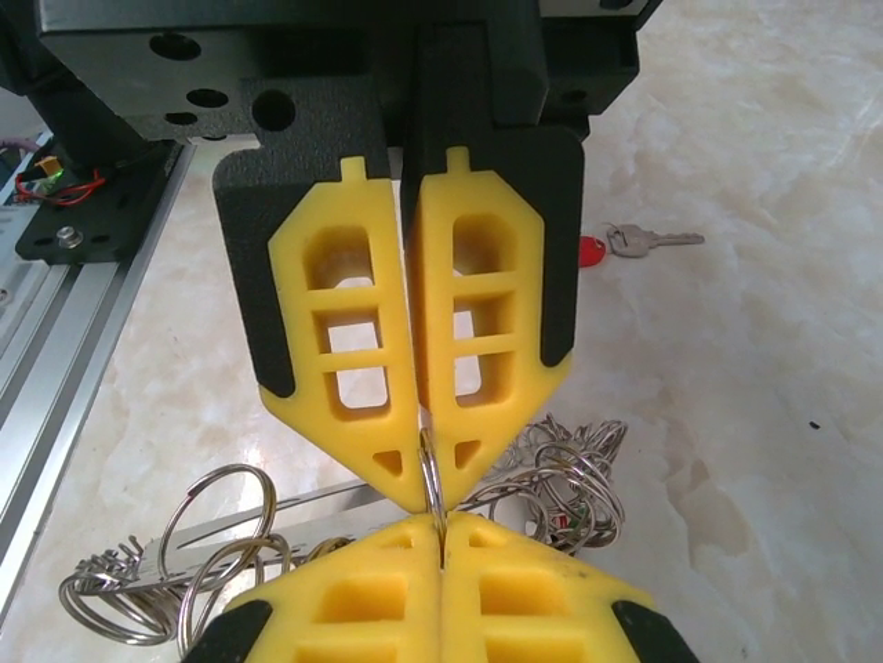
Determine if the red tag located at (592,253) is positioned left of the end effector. no
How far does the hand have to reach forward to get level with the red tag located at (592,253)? Looks like 8.8 inches.
